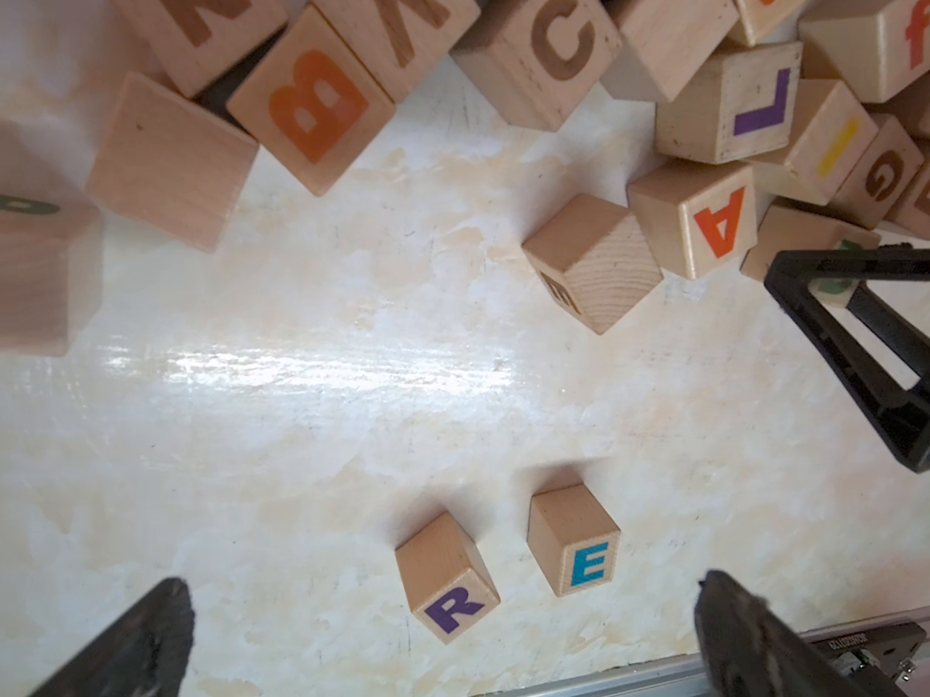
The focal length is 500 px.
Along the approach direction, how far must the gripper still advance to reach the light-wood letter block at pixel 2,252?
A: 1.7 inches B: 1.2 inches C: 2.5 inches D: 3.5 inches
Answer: A
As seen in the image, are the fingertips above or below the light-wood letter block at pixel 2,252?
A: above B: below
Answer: B
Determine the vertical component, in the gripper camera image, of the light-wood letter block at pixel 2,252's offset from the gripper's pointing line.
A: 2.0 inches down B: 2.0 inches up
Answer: B
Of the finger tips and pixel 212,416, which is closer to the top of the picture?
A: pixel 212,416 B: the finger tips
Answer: A
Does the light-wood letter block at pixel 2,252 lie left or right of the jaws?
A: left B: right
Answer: A
